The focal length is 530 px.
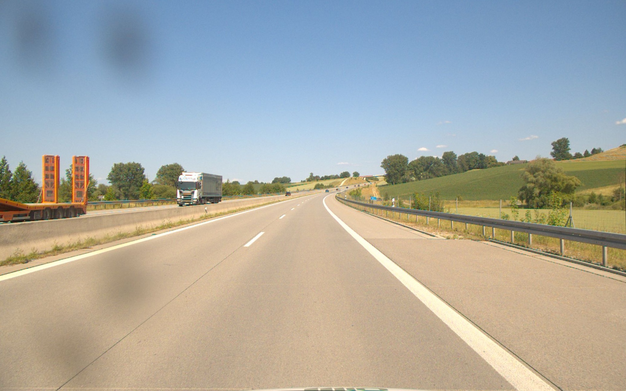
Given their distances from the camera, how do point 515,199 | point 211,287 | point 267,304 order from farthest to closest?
point 515,199 → point 211,287 → point 267,304

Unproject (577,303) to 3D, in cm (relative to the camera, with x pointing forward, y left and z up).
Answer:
(765, -377, -154)

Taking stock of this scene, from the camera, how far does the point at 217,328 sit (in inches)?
239

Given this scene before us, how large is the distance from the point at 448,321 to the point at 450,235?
14.5 m

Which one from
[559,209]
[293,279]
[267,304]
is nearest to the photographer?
[267,304]

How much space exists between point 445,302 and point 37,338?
5.31 metres

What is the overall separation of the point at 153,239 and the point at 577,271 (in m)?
13.0

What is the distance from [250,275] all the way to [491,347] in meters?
5.66

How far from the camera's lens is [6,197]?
22.6 metres

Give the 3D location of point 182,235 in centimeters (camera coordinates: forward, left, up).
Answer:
(1981, 511, -153)

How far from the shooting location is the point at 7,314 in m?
6.74

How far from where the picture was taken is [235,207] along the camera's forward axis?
154ft

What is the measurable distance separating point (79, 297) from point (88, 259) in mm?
4917

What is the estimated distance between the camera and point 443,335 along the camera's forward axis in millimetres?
5928

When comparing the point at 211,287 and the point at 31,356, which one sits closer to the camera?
the point at 31,356

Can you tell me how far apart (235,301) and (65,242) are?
8.64 meters

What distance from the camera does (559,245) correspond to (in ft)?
54.4

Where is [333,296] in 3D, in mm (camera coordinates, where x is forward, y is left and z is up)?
(8053, -234, -1529)

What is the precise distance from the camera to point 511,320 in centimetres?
654

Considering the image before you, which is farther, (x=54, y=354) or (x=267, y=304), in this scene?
(x=267, y=304)

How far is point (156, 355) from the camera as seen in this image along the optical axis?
5017mm

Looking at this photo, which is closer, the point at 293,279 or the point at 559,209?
the point at 293,279

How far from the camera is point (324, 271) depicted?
10629 mm
